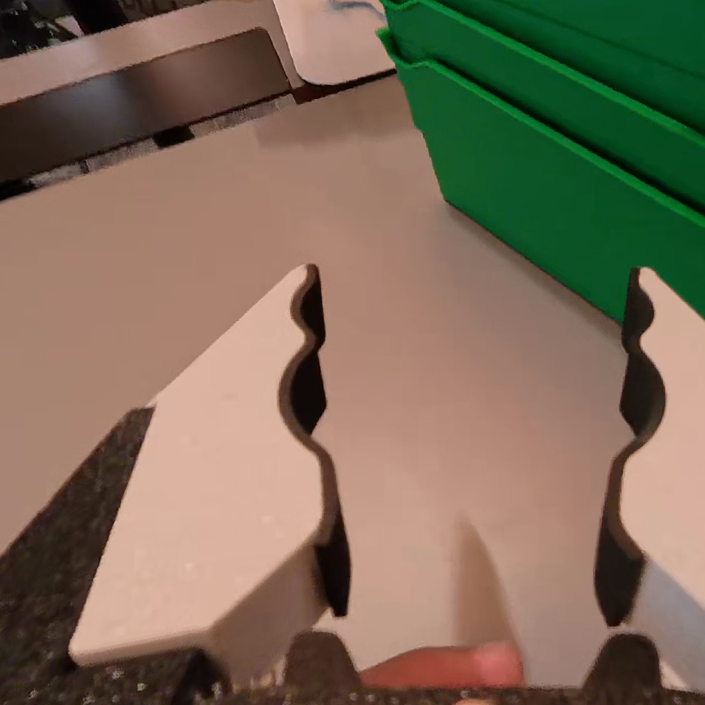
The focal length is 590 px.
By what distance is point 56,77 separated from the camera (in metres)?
0.509

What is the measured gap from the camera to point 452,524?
245 millimetres

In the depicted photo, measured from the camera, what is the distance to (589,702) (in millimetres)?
50

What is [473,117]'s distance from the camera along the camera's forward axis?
24.7 centimetres

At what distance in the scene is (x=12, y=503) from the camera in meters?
0.310

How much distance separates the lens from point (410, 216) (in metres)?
0.343

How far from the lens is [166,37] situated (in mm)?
509
